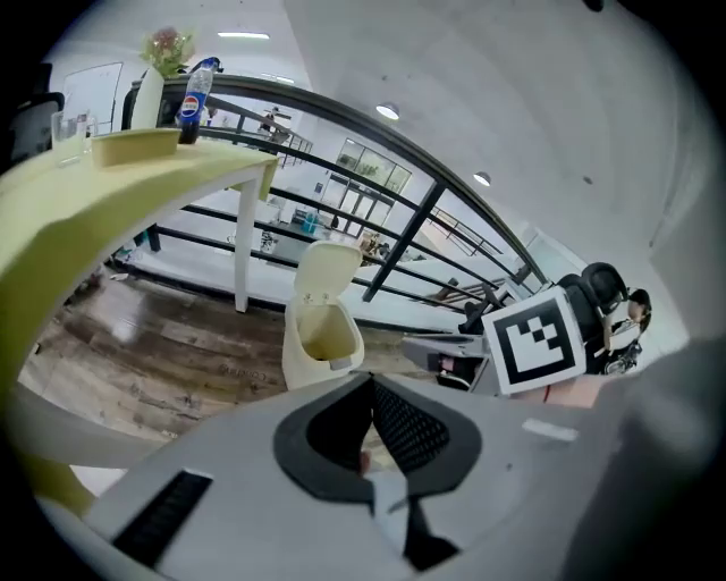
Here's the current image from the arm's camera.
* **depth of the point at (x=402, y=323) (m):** 1.180
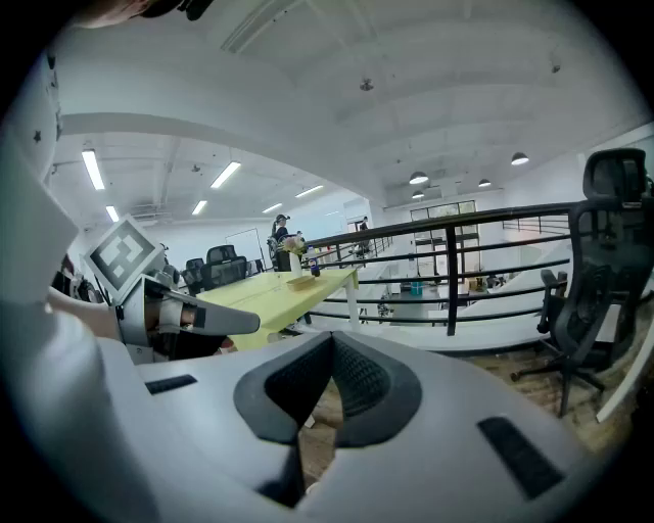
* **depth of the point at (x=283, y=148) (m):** 1.683
